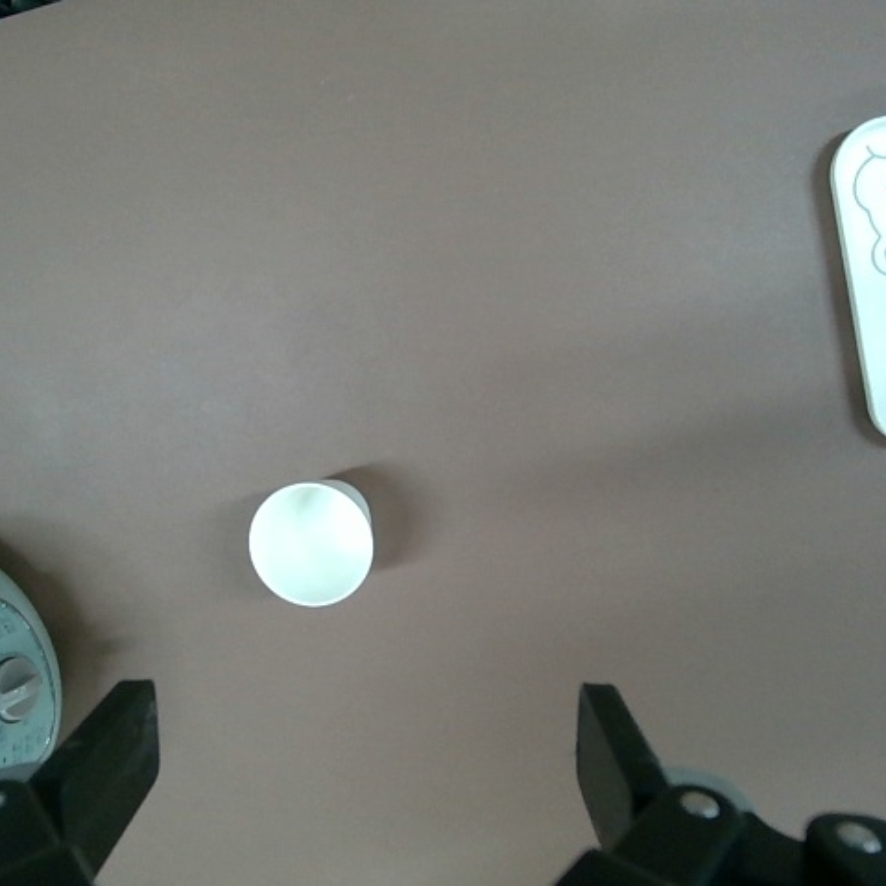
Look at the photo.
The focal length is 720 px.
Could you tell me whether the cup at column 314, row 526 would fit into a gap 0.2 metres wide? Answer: yes
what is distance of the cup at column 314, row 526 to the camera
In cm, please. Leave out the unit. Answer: 45.4
